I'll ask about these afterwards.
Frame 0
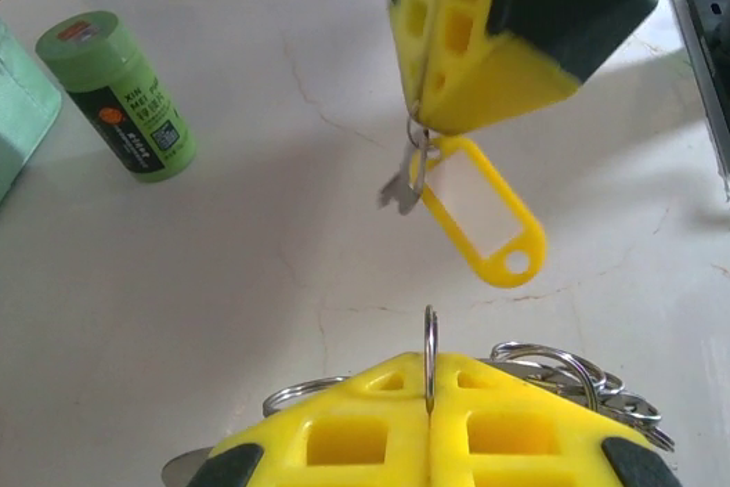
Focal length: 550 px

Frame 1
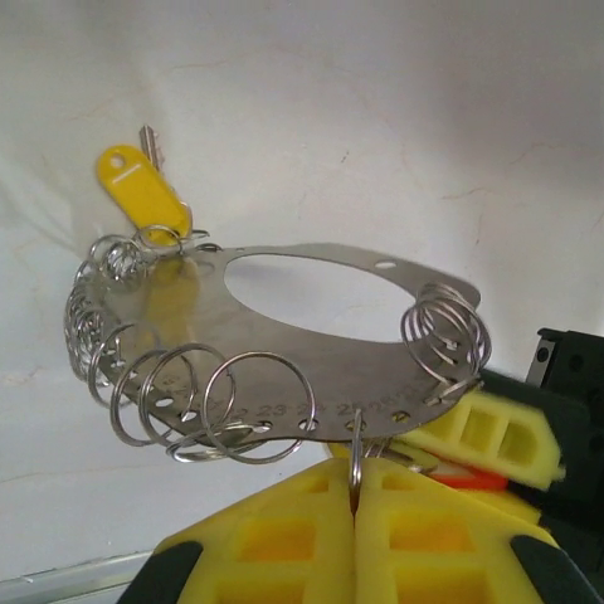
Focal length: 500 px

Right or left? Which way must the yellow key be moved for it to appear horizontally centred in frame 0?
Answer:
Left
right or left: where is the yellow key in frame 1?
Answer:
Left
